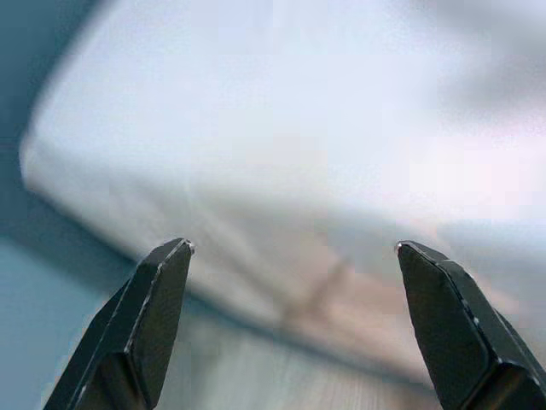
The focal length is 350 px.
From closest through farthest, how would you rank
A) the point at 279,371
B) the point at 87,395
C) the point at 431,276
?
the point at 87,395 < the point at 431,276 < the point at 279,371

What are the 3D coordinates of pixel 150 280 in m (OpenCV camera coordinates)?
(-0.029, 0.017, 0.080)

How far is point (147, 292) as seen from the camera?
77mm

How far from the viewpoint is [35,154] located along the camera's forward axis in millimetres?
279

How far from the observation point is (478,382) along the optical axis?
0.227 ft

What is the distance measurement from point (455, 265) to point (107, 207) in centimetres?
30.3

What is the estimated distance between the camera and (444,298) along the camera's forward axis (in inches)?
3.22

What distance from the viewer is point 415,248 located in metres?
0.102

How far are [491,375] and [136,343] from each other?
6.9cm

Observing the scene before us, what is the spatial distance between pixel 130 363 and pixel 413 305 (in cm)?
7.4

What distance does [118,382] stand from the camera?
6.7 cm

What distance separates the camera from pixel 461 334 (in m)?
0.075

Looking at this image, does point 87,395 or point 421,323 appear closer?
point 87,395

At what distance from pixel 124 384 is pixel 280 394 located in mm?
508

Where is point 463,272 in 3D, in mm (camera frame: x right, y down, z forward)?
(45, 16, 84)

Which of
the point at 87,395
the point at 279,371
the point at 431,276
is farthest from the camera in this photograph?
the point at 279,371

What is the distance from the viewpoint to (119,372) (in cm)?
6.6

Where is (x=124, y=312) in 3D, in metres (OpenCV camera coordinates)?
(-0.032, 0.022, 0.072)

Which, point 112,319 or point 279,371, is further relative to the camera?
point 279,371

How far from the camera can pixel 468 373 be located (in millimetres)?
72
